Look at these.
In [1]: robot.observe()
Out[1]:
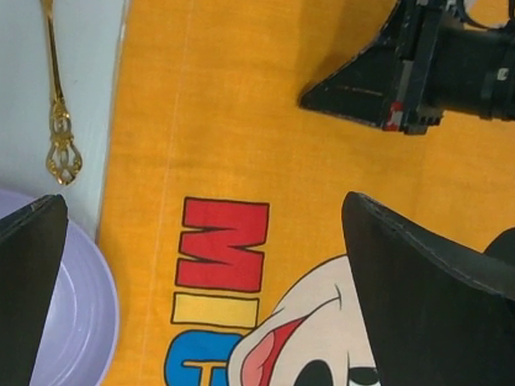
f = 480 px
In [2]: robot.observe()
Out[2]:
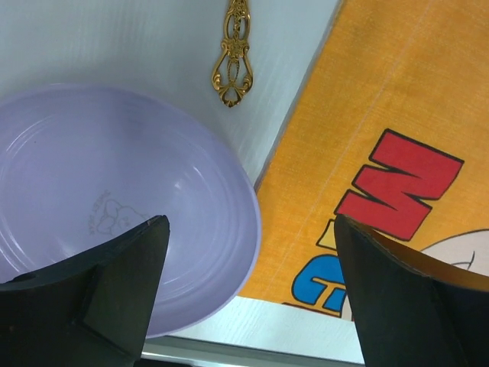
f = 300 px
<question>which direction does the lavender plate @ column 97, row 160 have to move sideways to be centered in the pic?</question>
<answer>Right.</answer>
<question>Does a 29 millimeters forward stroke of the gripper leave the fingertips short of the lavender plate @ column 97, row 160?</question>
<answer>Yep.</answer>
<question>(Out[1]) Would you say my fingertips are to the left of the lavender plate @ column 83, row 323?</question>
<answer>Nope.</answer>
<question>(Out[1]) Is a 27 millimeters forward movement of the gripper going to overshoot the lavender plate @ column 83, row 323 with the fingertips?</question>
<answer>Nope.</answer>
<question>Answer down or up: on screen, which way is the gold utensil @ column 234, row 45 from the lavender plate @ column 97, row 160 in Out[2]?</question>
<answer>Up.</answer>
